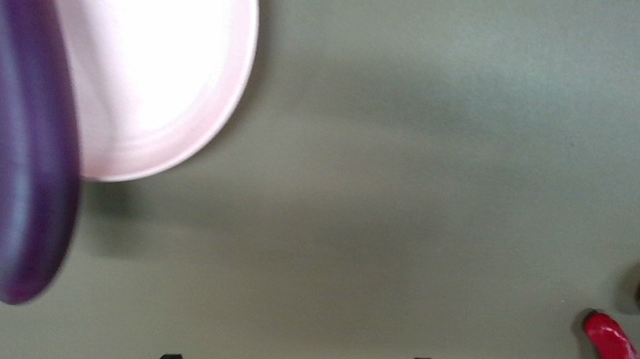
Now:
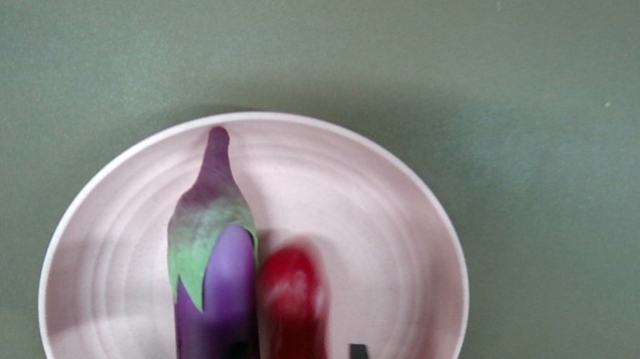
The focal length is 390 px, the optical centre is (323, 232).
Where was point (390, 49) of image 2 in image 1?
out of view
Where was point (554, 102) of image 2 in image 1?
out of view
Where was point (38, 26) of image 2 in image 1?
out of view
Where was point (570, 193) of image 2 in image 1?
out of view
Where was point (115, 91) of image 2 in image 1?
out of view
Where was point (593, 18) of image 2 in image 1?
out of view
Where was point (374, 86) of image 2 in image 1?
out of view
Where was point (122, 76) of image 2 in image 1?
out of view
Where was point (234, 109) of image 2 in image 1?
out of view
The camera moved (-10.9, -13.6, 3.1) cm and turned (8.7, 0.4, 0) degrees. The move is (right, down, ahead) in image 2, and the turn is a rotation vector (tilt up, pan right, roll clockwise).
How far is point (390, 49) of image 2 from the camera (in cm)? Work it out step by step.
Match in image 1: out of view, so can't triangulate
Depth ≈ 17.7 cm
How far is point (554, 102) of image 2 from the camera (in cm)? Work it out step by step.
Match in image 1: out of view, so can't triangulate
Depth ≈ 19.3 cm
